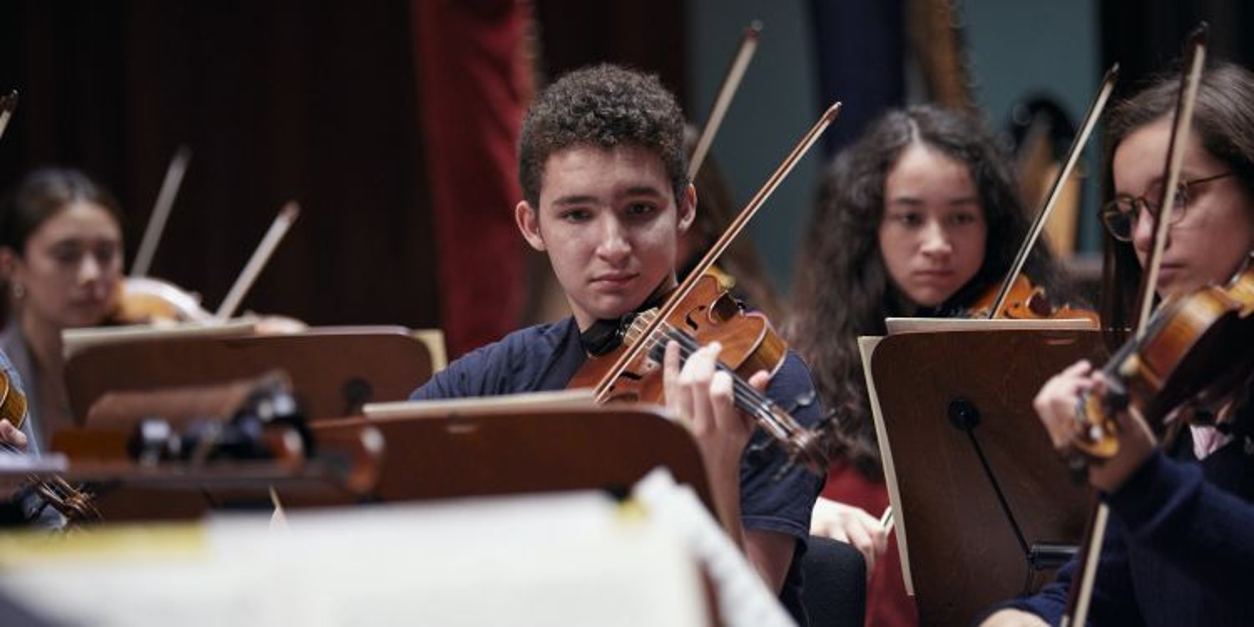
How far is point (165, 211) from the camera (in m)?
8.439
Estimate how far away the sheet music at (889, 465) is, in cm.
550.7
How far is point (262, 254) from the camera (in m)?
6.735
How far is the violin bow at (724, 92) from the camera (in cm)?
625.5
